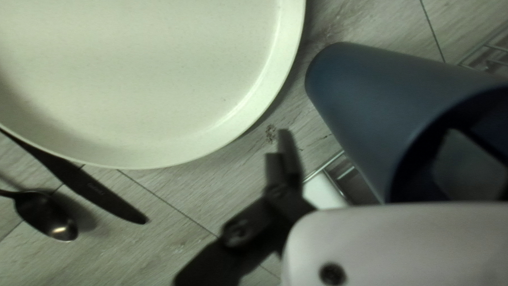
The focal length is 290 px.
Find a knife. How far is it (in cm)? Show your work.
Pixel: (80, 182)
Opposite edges: (66, 185), (79, 167)
Size in pixels = sqrt((79 - 66)**2 + (185 - 167)**2) = 22 px
Actual size ~ 2.1 cm
Depth = focal length * actual size / size in pixels = 290 * 2.1 / 22 = 27.7 cm
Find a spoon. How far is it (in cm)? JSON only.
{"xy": [37, 208], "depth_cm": 26.3}
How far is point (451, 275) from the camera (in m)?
0.066
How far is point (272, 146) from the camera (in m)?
0.292
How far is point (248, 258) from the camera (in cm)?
10.2
